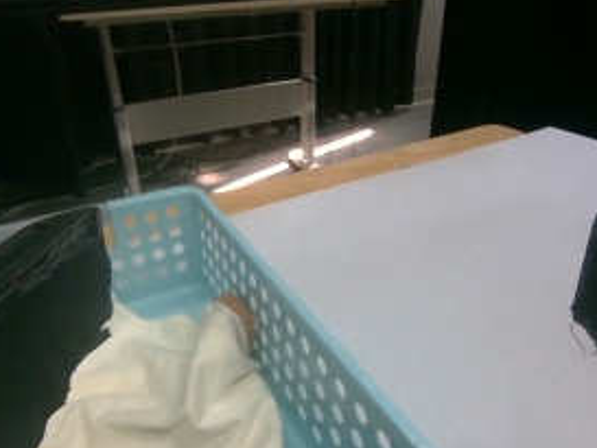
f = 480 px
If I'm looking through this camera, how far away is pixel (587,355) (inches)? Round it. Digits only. 12
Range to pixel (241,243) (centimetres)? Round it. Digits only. 29
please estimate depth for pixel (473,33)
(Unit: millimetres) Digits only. 1454
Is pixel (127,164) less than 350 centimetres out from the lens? yes
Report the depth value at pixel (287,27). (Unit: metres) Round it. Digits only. 2.14
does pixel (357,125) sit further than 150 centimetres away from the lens yes
